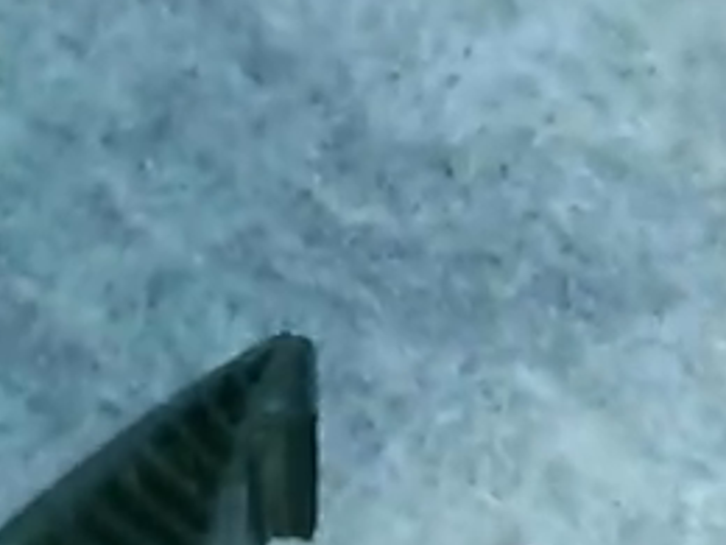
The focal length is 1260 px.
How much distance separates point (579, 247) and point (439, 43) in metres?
0.027

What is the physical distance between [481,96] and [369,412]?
3.6 centimetres

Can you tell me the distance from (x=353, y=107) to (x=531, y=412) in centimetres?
3.8

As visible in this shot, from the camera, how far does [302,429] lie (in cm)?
11.6

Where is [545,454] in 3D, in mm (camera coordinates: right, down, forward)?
(20, 20, 139)

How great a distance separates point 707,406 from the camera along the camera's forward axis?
141 mm

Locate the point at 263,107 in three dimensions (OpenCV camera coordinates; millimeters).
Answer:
(-11, -18, 134)

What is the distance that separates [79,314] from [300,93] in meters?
0.032

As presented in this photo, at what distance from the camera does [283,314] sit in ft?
0.444

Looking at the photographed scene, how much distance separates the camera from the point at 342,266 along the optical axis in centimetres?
13.6

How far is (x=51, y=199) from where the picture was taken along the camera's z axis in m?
0.132

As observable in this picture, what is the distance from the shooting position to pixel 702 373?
0.460ft

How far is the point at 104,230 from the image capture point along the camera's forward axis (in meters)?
0.133

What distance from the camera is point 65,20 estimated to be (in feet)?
0.432

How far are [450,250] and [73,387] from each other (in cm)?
4.2

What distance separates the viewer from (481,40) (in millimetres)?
136

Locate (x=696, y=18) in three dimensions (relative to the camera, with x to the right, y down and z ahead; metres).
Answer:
(0.038, -0.029, 0.139)

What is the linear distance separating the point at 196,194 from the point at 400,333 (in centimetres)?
2.6
